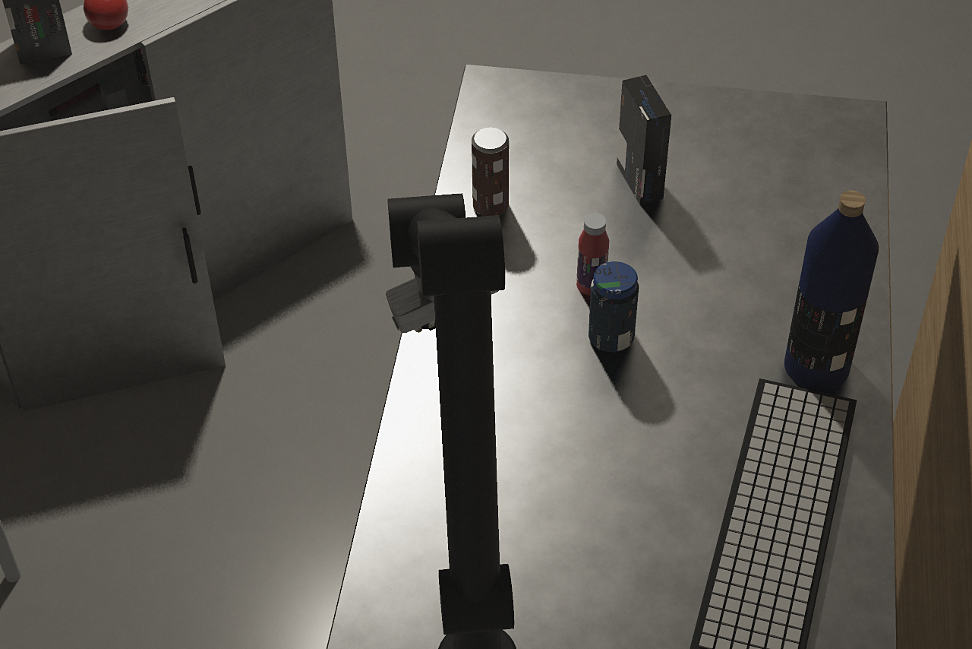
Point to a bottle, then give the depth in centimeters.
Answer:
(831, 296), 210.6 centimeters

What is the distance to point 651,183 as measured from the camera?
2452 millimetres

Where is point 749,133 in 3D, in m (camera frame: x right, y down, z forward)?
(0.404, -0.293, 2.581)

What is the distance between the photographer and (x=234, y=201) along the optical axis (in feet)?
11.442

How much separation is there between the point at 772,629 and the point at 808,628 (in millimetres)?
43

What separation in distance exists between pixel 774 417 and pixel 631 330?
22.4cm

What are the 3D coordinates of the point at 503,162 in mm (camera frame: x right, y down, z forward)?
(24, -230, 2387)

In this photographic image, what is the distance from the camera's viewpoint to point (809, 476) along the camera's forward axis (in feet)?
6.978

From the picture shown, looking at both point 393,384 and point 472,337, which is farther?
point 393,384

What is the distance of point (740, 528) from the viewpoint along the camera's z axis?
2074 mm

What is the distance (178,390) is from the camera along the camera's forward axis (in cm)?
346.9

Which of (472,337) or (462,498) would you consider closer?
(472,337)

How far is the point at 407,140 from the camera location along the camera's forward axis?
156.32 inches

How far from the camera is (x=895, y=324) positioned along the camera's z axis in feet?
11.731

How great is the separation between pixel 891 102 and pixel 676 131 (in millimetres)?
1631

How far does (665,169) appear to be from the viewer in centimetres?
244.1

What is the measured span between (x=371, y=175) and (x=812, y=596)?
82.72 inches

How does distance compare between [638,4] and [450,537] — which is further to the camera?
[638,4]

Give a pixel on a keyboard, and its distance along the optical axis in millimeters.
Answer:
[776, 521], 2084 millimeters
